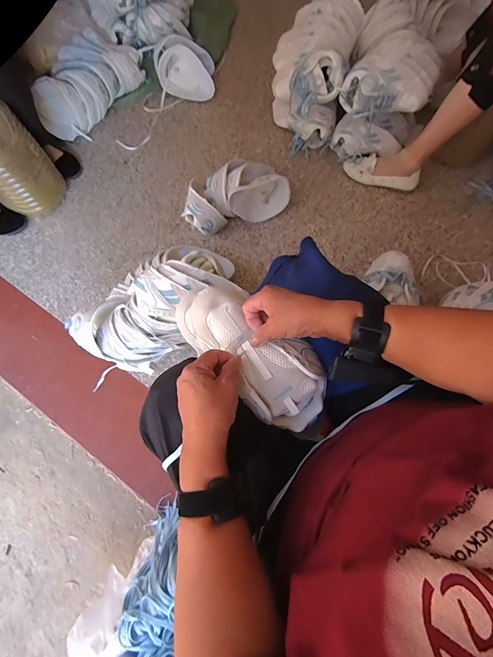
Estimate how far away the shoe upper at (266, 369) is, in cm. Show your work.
Endpoints: (192, 290), (316, 419)
True span ≈ 24.5 cm
Span in the image = √((316 − 192)² + (419 − 290)²) = 179 px
Focal length ≈ 310 px
Depth = focal length × true span / span in the image = 310 × 24.5 / 179 = 42.4 cm
